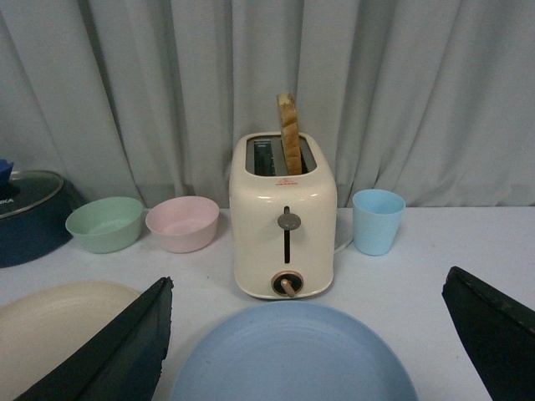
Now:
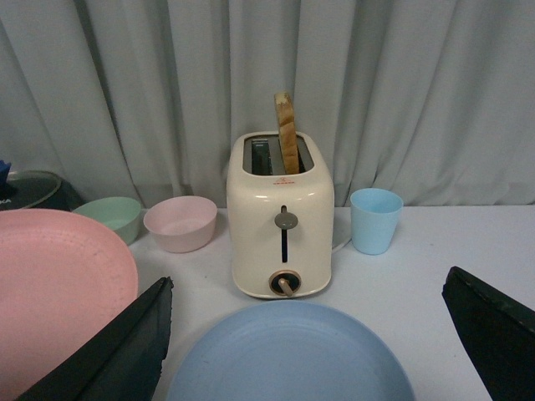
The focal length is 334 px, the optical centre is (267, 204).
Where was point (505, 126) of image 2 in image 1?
[507, 127]
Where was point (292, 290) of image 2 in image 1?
[295, 291]
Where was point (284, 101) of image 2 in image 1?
[287, 102]
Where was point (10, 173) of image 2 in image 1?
[12, 172]
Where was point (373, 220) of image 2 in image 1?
[375, 221]
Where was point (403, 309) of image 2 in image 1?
[405, 310]
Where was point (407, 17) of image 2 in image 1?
[410, 18]
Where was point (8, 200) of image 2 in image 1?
[11, 200]
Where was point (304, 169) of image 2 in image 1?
[307, 170]
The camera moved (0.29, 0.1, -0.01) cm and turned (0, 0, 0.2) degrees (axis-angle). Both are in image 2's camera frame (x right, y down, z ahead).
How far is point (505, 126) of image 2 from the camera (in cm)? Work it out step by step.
Same point in image 1: (507, 127)
Lens distortion: small
With the camera's turn undone = (507, 127) rotated by (0, 0, -0.2) degrees = (507, 126)
Disparity in x = 507 − 505 = 2 px, too small to triangulate
Depth by eye ≈ 50.1 cm
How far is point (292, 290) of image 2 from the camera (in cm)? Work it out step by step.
Same point in image 1: (295, 291)
Lens distortion: small
With the camera's turn undone = (295, 291) rotated by (0, 0, -0.2) degrees = (295, 291)
Disparity in x = 295 − 292 = 3 px, too small to triangulate
Depth by eye ≈ 39.4 cm
